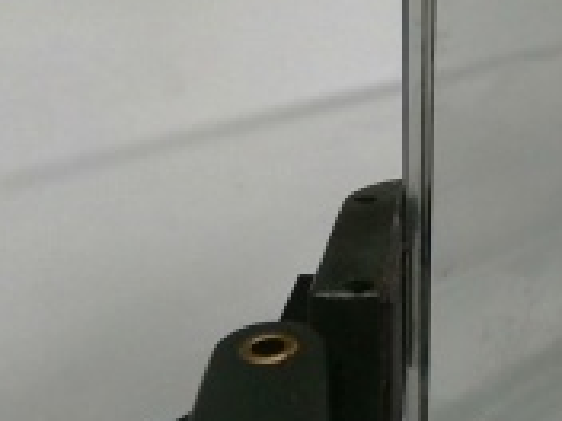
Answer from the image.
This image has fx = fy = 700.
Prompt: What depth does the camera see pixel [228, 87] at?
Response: 23.4 centimetres

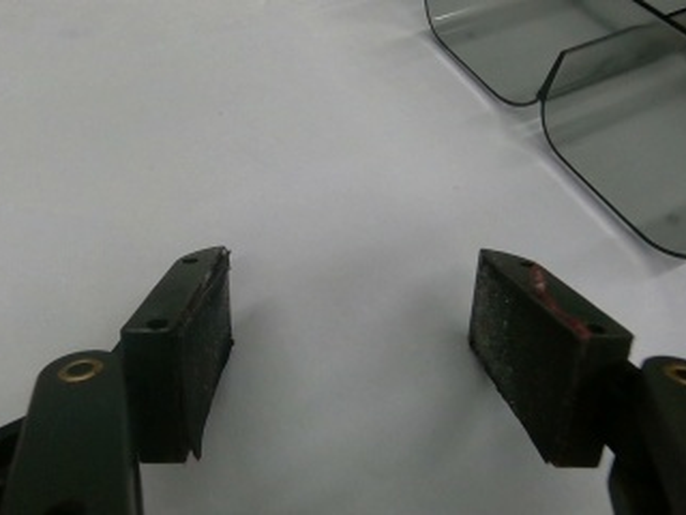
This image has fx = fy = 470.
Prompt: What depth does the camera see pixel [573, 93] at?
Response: 14.8 centimetres

